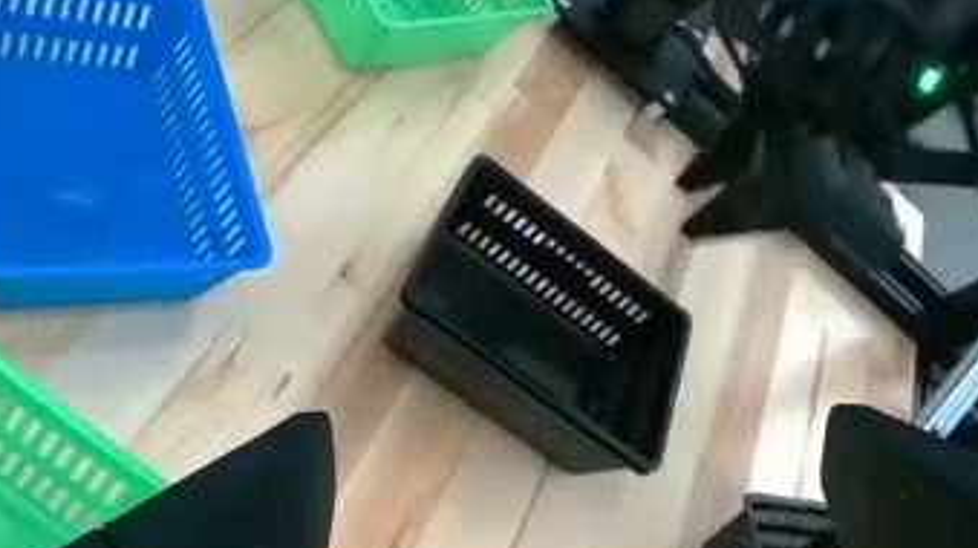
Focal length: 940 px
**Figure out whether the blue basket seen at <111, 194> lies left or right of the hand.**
Left.

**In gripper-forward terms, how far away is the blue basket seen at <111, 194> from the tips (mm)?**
326 millimeters.

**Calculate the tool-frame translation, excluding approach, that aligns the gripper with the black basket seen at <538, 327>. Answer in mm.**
Right 15 millimeters, down 152 millimeters.

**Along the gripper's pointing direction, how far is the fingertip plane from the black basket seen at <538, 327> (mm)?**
412 millimeters.

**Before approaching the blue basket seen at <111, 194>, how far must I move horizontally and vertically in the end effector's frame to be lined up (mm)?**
Left 189 millimeters, down 51 millimeters.

